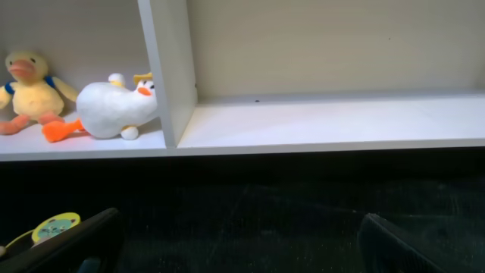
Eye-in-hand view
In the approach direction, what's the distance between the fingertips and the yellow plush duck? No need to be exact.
0.29 m
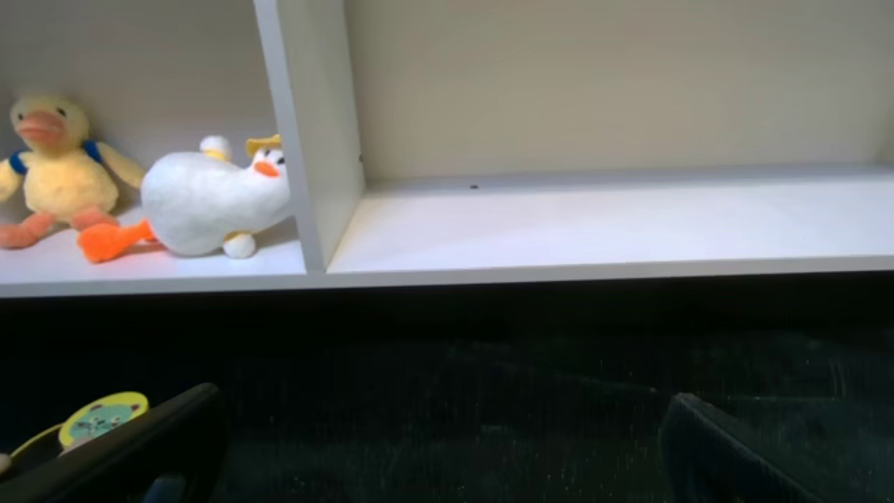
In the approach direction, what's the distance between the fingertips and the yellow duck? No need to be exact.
0.29 m
